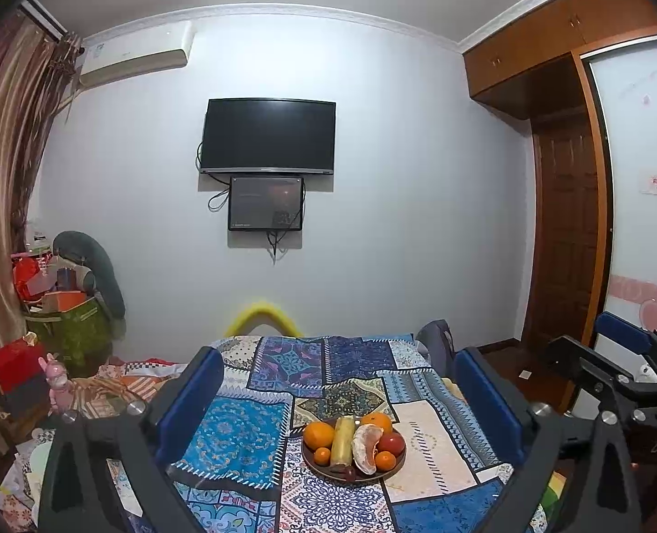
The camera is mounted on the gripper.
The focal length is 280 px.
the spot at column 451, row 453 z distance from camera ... 41cm
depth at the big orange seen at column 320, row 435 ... 44cm
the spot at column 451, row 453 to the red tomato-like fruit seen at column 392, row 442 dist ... 13cm
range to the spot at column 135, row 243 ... 133cm
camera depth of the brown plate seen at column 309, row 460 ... 40cm
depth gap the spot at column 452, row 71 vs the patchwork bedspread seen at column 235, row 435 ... 112cm
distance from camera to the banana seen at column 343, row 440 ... 42cm
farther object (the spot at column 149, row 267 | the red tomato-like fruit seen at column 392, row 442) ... the spot at column 149, row 267
